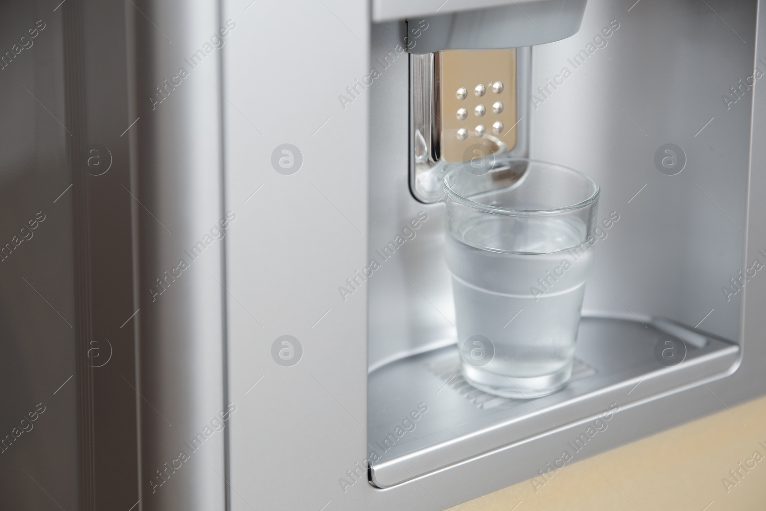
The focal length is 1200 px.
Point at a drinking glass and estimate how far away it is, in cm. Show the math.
Pixel: (518, 271)
Edges: (515, 398), (523, 158)
Size in the image = sqrt((523 - 515)**2 + (398 - 158)**2) = 240 px
Physical size ~ 12.3 cm
Depth = focal length * physical size / size in the image = 1200 * 12.3 / 240 = 61.5 cm
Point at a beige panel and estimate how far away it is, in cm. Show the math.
Pixel: (469, 80)
Edges: (469, 158), (483, 50)
Size in the image = sqrt((483 - 469)**2 + (158 - 50)**2) = 109 px
Physical size ~ 5.8 cm
Depth = focal length * physical size / size in the image = 1200 * 5.8 / 109 = 63.9 cm
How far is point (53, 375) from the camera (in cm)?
56.1
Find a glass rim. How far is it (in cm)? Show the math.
Pixel: (523, 211)
Edges: (446, 193), (601, 190)
Size in the image = sqrt((601 - 446)**2 + (193 - 190)**2) = 155 px
Physical size ~ 7.7 cm
Depth = focal length * physical size / size in the image = 1200 * 7.7 / 155 = 59.6 cm
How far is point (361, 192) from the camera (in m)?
0.515
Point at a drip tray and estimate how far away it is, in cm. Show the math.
Pixel: (487, 421)
Edges: (367, 437), (735, 345)
Size in the image = sqrt((735 - 367)**2 + (437 - 345)**2) = 379 px
Physical size ~ 19.5 cm
Depth = focal length * physical size / size in the image = 1200 * 19.5 / 379 = 61.7 cm
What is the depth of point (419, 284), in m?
0.646
